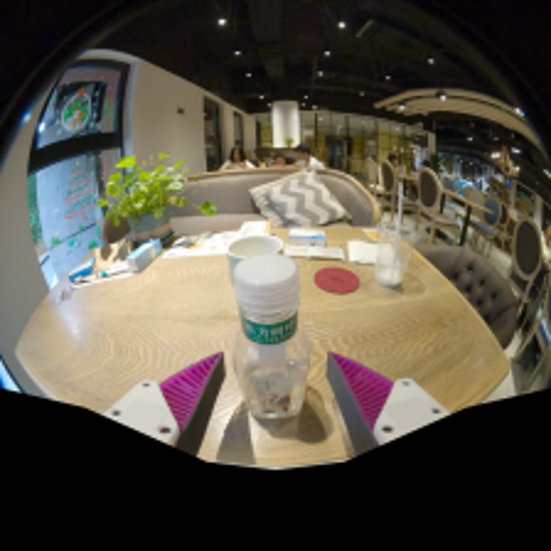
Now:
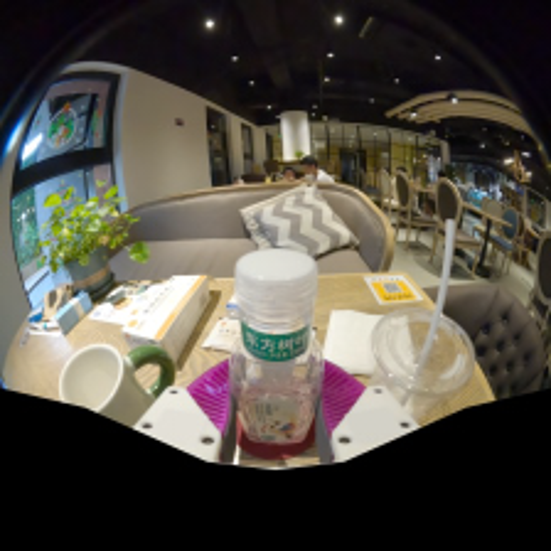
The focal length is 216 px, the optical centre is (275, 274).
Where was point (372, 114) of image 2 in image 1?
[361, 105]
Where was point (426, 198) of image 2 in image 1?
[410, 184]
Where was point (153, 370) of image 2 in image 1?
hidden
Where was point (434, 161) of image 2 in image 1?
[421, 151]
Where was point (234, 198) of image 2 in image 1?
[244, 179]
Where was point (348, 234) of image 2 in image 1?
[342, 211]
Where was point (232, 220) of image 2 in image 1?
[242, 198]
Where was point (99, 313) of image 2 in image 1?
[173, 254]
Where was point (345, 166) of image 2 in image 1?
[331, 152]
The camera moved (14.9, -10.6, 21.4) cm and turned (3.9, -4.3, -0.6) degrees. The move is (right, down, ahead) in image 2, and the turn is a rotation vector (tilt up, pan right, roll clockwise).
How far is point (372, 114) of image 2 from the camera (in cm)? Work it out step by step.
Same point in image 1: (361, 105)
Lens distortion: too large to triangulate
Depth ≈ 403.7 cm
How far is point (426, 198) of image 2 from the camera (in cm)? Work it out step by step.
Same point in image 1: (410, 184)
Lens distortion: too large to triangulate
Depth ≈ 299.5 cm
